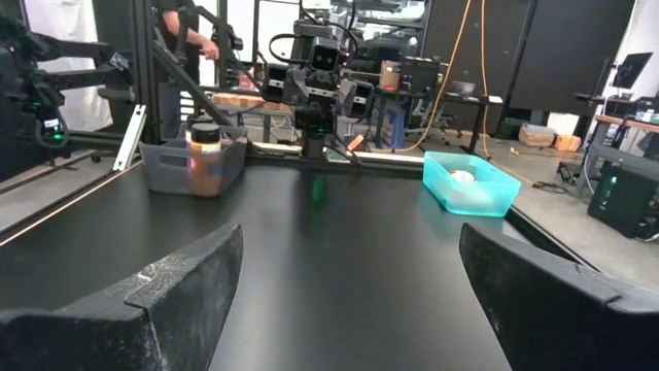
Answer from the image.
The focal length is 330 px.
**Question:** The point at (451, 131) — depth?
(A) 3.049 m
(B) 4.751 m
(C) 11.538 m
(D) 7.404 m
**Answer:** (B)

**Question:** Roughly how far is the point at (422, 175) from the point at (543, 308) in the actual scene?
(A) 1.022 m
(B) 1.514 m
(C) 0.466 m
(D) 0.690 m
**Answer:** (D)

**Question:** Need depth of the point at (204, 293) from the camera.
(A) 0.077 m
(B) 0.023 m
(C) 0.042 m
(D) 0.013 m
**Answer:** (A)

**Question:** How far is the amber jar seen at (206, 164) from where the picture was taken?
(A) 0.758 m
(B) 0.369 m
(C) 1.086 m
(D) 0.529 m
**Answer:** (D)

**Question:** The amber jar seen at (206, 164) and the point at (607, 101): distance?
(A) 4.055 m
(B) 2.287 m
(C) 12.755 m
(D) 7.192 m
**Answer:** (A)

